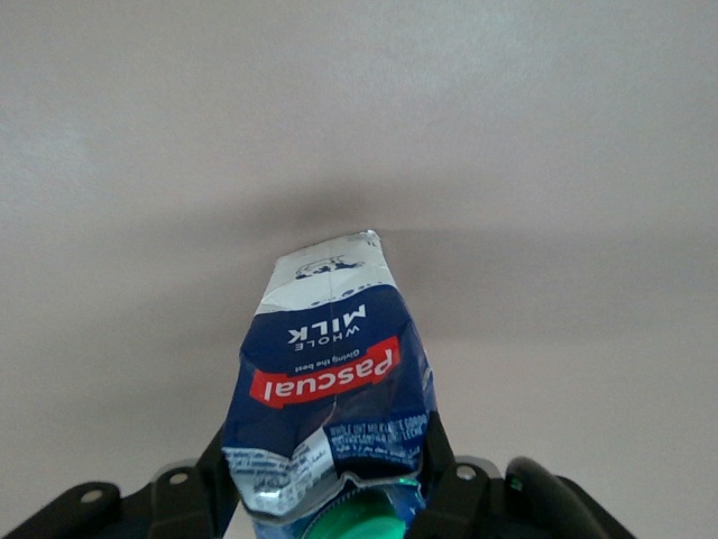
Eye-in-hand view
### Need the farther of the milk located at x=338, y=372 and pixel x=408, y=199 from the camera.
The more distant is pixel x=408, y=199.

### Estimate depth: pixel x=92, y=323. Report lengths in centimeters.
About 34.6 centimeters from the camera.

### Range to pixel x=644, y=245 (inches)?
About 11.7 inches from the camera.

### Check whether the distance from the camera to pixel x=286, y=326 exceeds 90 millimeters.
Yes

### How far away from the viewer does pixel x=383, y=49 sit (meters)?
Around 0.269 meters.

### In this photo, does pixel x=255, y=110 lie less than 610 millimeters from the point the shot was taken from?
Yes

